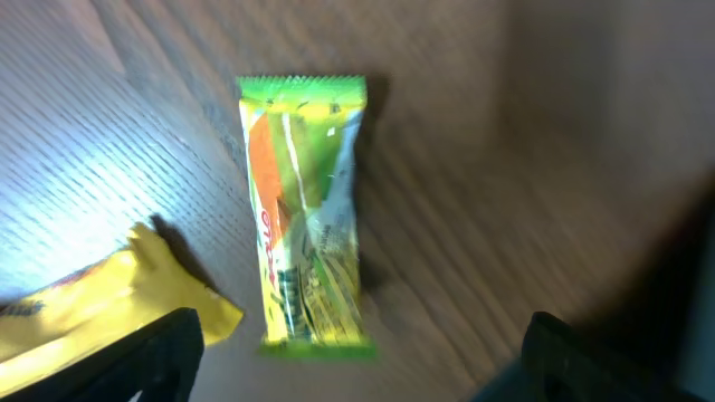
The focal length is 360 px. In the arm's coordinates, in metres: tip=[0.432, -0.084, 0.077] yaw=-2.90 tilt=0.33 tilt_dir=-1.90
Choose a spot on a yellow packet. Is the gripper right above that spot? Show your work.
Yellow packet: pixel (80, 314)
Going straight down, the gripper lands at: (328, 247)
Gap right in the image ~ -0.099 m
Gap up in the image ~ -0.020 m
Image right, in the arm's axes = (cos(yaw), sin(yaw)) = (cos(-2.90), sin(-2.90)) = (-0.971, -0.239)
Image up, in the arm's axes = (-sin(yaw), cos(yaw)) = (0.239, -0.971)
Move = gap right * image right + gap up * image up = -0.099 * (-0.971, -0.239) + (-0.020) * (0.239, -0.971) = (0.091, 0.043) m
Goal = tip + move = (0.432, -0.084) + (0.091, 0.043) = (0.523, -0.041) m
Length of the move = sqrt(0.091**2 + 0.043**2) = 0.101 m
Lined up (within 0.02 m)? 0.101 >= 0.02, so no
